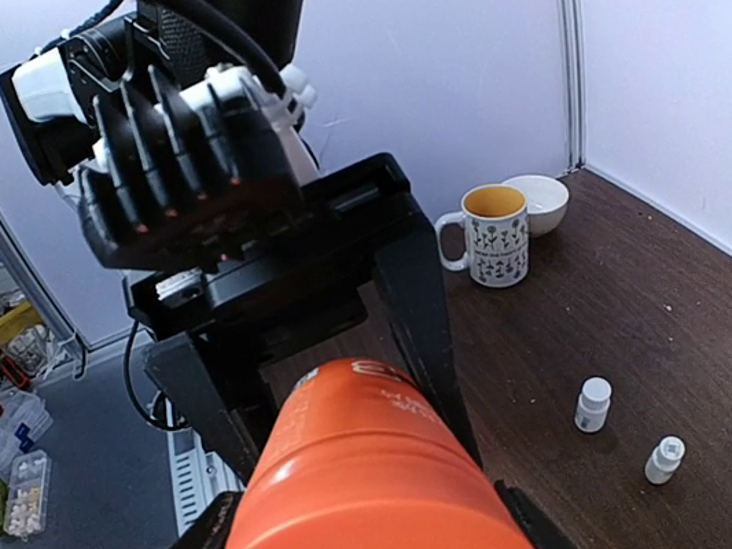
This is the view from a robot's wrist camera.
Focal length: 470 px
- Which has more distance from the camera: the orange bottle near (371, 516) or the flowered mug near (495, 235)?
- the flowered mug
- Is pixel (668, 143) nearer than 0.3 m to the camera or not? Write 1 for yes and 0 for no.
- 0
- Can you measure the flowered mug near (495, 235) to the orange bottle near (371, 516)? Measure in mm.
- around 547 mm
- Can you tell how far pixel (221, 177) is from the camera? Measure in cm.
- around 6.2 cm
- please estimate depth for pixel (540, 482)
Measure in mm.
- around 406 mm
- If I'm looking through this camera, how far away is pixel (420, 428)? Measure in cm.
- around 8.3 cm
